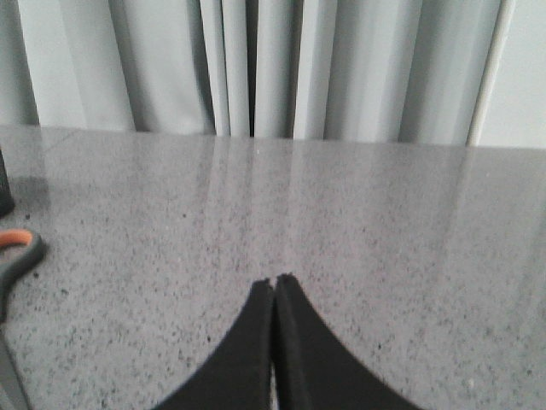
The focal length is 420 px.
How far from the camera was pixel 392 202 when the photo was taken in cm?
41.8

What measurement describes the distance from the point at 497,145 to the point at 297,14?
35.5cm

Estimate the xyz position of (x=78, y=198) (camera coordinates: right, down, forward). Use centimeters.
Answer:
(-17.8, 0.2, 37.9)

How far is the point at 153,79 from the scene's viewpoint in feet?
2.000

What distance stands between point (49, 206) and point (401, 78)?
48.2 centimetres

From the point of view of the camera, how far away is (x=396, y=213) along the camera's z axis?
0.392m

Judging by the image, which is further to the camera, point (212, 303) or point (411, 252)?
point (411, 252)

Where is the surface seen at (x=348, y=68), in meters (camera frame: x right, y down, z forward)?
(0.108, -0.189, 0.624)

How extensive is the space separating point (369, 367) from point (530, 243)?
22.2 cm

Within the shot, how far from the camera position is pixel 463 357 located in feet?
0.745

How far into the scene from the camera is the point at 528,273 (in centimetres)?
31.0

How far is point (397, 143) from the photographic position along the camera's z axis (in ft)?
2.147

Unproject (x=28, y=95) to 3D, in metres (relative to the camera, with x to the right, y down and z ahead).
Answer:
(-0.350, -0.142, 0.596)

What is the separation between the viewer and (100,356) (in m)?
0.212

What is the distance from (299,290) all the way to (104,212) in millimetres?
295

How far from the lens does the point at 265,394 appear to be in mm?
64

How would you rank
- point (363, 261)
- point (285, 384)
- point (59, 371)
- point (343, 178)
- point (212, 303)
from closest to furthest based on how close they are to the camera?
point (285, 384)
point (59, 371)
point (212, 303)
point (363, 261)
point (343, 178)

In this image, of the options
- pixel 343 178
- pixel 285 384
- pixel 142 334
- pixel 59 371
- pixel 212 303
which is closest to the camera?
pixel 285 384

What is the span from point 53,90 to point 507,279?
0.582m

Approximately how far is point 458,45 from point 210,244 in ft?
1.554

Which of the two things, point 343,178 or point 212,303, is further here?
point 343,178

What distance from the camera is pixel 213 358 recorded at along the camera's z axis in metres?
0.076

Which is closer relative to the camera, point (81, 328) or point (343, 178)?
point (81, 328)
